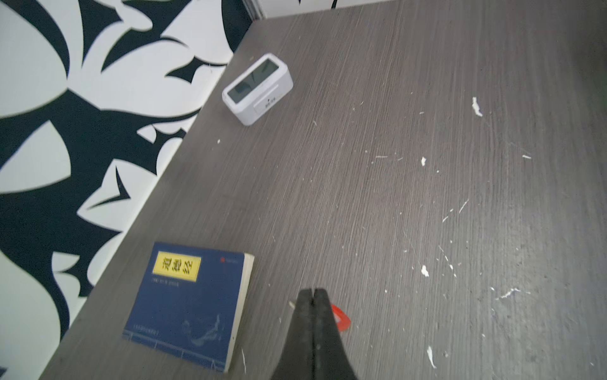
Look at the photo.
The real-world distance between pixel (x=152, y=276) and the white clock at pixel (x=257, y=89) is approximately 34.8 centimetres.
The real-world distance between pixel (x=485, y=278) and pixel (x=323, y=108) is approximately 32.7 centimetres.
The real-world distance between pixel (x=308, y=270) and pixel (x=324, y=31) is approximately 49.3 centimetres.
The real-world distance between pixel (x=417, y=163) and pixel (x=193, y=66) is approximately 55.0 centimetres.
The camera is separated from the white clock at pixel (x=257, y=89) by 40.6 centimetres.
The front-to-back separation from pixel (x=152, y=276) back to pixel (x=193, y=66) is 18.5 centimetres.
